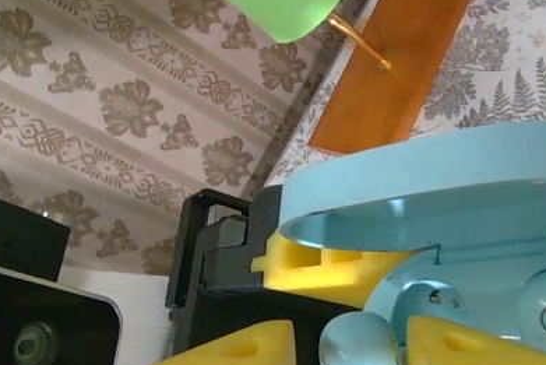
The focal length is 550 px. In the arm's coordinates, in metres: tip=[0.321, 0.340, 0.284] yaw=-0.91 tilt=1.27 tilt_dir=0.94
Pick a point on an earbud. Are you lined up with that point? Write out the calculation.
Earbud: at (362, 362)
Spot straight below the gripper: (353, 346)
Gap right in the image ≈ 0.003 m
Gap up in the image ≈ -0.003 m
Image right, in the arm's axes = (cos(yaw), sin(yaw)) = (cos(-0.91), sin(-0.91)) = (0.614, -0.790)
Image up, in the arm's axes = (-sin(yaw), cos(yaw)) = (0.790, 0.614)
Move = gap right × image right + gap up × image up = 0.003 × (0.614, -0.790) + (-0.003) × (0.790, 0.614) = (-0.001, -0.004) m
Target = tip + move = (0.321, 0.340) + (-0.001, -0.004) = (0.320, 0.336) m
Length of the move = √((-0.001)² + (-0.004)²) = 0.004 m
Lined up (within 0.02 m)? 0.004 < 0.02, so yes
